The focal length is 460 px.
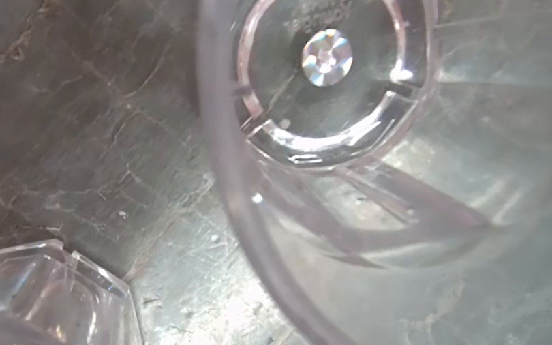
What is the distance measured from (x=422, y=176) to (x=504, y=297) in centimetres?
5.1

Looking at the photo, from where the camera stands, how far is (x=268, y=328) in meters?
0.153

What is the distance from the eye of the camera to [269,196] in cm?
14.5

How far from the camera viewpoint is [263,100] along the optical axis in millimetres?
139

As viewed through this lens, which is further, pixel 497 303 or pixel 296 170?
pixel 497 303

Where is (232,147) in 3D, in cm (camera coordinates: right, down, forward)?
(-1.4, -0.7, 13.9)

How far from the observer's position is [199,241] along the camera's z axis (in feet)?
0.464

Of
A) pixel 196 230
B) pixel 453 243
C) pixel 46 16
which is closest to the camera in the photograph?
pixel 46 16

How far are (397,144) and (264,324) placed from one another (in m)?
0.066

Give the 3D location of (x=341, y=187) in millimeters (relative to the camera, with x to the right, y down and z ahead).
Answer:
(18, 5, 150)

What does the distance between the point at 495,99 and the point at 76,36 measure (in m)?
0.121

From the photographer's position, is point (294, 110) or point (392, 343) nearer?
point (294, 110)

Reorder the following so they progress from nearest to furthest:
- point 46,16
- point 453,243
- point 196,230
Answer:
point 46,16, point 196,230, point 453,243

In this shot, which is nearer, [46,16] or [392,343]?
[46,16]

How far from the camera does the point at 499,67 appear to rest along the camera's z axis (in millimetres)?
156

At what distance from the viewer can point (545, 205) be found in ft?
0.554

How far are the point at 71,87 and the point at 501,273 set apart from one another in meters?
0.146

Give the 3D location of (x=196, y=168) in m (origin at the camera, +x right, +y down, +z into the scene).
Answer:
(-0.024, -0.001, 0.137)

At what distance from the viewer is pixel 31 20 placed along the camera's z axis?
118mm

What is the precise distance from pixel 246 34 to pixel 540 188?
0.102m

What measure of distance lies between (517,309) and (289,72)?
108 millimetres

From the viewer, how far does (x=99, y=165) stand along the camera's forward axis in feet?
0.424

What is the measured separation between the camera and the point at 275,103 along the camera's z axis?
0.140m
